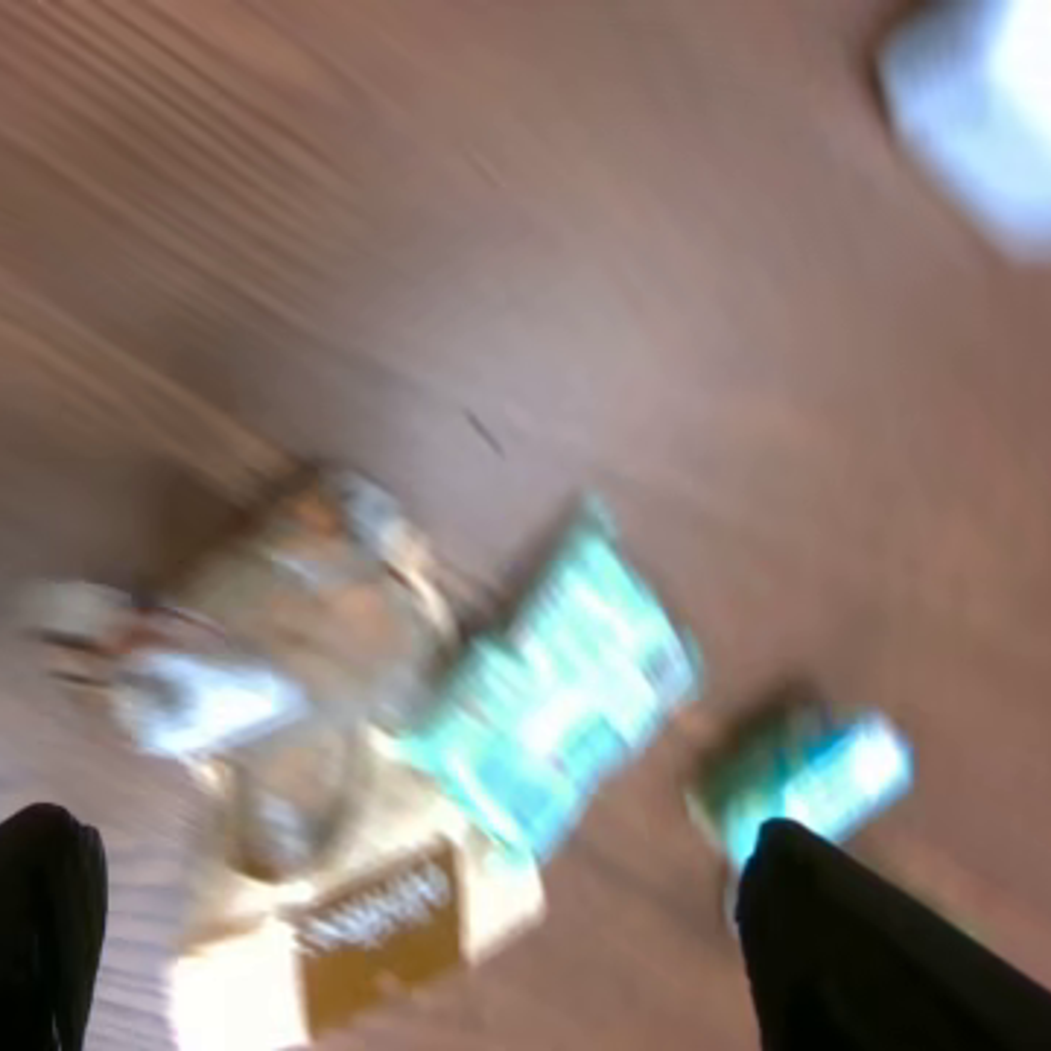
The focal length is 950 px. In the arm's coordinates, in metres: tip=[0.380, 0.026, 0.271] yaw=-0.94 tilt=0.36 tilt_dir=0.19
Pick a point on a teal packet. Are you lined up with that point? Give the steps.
Teal packet: at (564, 690)
Spot straight below the gripper: (301, 520)
Error right in the image ≈ 0.100 m
Error up in the image ≈ -0.065 m
Image right, in the arm's axes = (cos(yaw), sin(yaw)) = (cos(-0.94), sin(-0.94)) = (0.590, -0.808)
Image up, in the arm's axes = (-sin(yaw), cos(yaw)) = (0.808, 0.590)
Move = error right × image right + error up × image up = 0.100 × (0.590, -0.808) + (-0.065) × (0.808, 0.590) = (0.006, -0.119) m
Goal = tip + move = (0.380, 0.026) + (0.006, -0.119) = (0.386, -0.093) m
Distance to move = √(0.006² + (-0.119)²) = 0.119 m
Lined up (within 0.02 m)? 0.119 ≥ 0.02, so no
